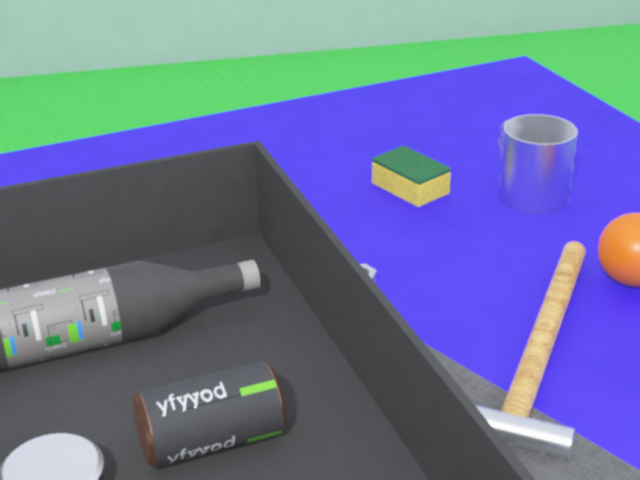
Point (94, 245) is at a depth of 119 centimeters.
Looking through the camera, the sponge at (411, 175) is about 131 centimeters away.
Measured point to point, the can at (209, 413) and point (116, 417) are 12 centimeters apart.
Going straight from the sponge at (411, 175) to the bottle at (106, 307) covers 45 centimeters.
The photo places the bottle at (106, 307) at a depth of 103 centimeters.
